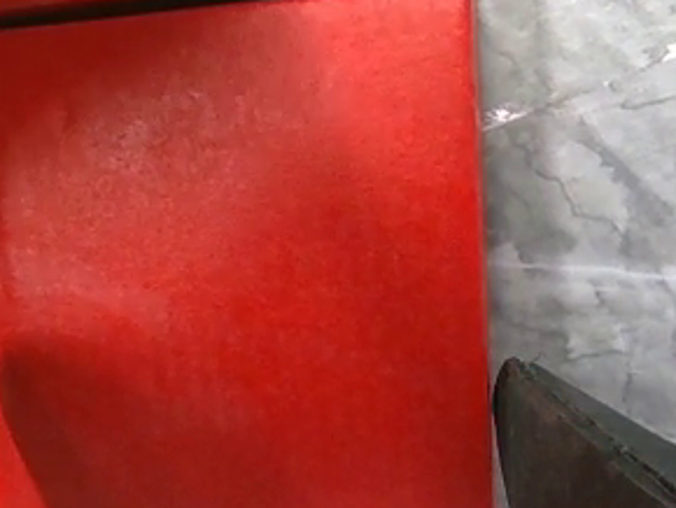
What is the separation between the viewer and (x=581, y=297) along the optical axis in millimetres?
159

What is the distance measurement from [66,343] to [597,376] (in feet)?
0.298

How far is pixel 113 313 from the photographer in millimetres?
147

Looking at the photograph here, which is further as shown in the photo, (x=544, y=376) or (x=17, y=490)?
(x=17, y=490)

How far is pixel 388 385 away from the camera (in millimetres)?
142

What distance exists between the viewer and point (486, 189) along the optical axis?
15.9cm

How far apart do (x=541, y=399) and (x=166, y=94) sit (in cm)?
7.0

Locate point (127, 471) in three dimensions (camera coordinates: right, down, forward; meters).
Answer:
(-0.036, 0.037, 0.153)

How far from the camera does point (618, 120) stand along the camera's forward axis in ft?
0.498

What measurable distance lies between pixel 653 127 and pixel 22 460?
0.120 metres

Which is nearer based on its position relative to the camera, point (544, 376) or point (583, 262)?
point (544, 376)

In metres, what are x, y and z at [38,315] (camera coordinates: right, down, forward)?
(-0.050, 0.010, 0.150)

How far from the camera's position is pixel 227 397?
14.6cm

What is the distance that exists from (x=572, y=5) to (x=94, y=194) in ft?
0.268

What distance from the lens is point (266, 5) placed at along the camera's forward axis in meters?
0.133

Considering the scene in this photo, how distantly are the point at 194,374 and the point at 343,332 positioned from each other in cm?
2.6

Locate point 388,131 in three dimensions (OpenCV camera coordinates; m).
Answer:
(0.007, -0.018, 0.134)

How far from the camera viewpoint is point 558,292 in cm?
16.0

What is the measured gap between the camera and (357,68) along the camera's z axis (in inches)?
5.22

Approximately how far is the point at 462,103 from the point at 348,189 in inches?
0.80
